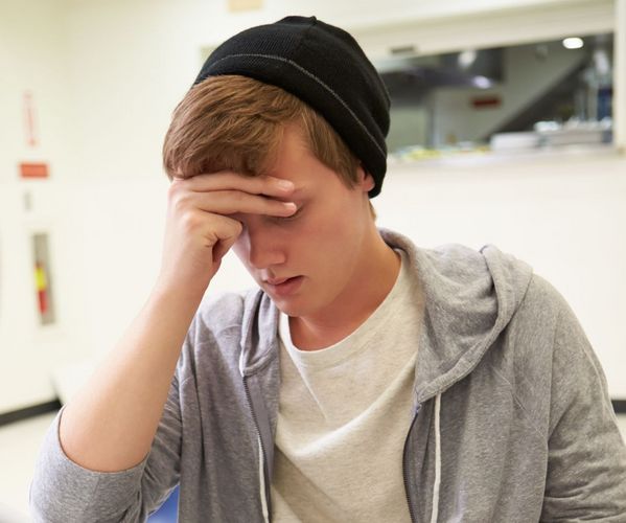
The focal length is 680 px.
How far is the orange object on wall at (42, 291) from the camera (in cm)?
429.3
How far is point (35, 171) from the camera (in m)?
4.184
